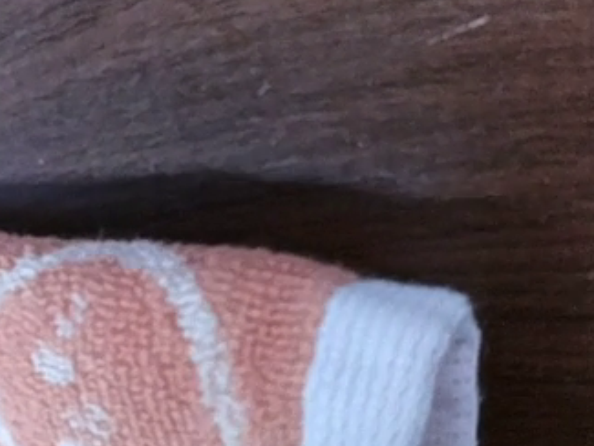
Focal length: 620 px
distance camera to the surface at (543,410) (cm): 7.0
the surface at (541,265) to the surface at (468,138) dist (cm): 1.7
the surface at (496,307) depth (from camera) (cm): 7.1
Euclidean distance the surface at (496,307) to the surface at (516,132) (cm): 2.1
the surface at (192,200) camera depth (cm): 8.4
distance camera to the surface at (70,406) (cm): 8.2
